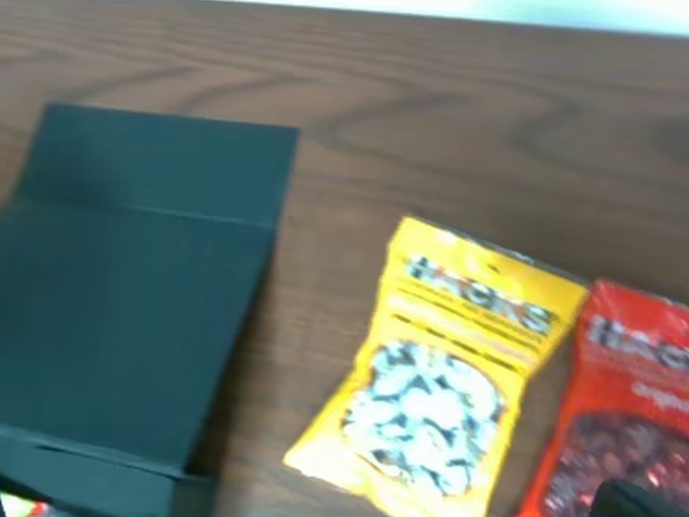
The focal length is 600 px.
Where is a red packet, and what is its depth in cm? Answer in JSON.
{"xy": [682, 396], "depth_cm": 31.3}
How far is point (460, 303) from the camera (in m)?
0.345
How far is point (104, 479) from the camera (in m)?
0.367
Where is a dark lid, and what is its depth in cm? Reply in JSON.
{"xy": [61, 348], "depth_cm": 33.7}
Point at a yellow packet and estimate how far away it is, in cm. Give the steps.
Position in the image: (407, 440)
Endpoints: (378, 506), (505, 251)
Apparent size = √((505 - 378)² + (506 - 251)²) = 285 px
True size ≈ 16.6 cm
Depth = focal length × true size / apparent size = 600 × 16.6 / 285 = 34.9 cm
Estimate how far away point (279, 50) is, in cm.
44.5
